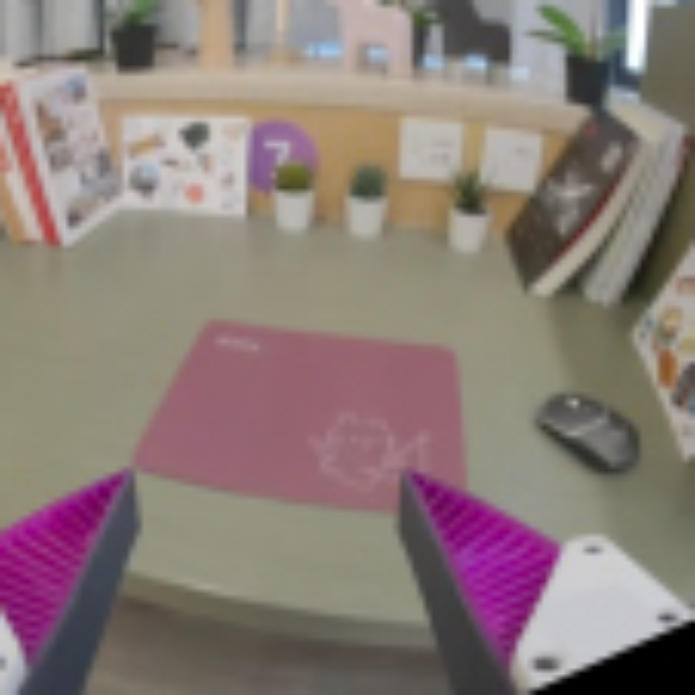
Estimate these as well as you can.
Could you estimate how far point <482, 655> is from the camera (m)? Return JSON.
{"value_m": 0.083}
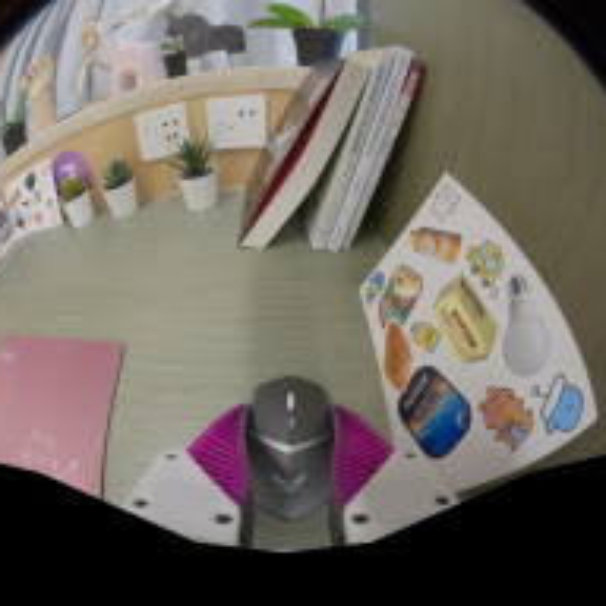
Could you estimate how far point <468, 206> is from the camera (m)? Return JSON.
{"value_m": 0.163}
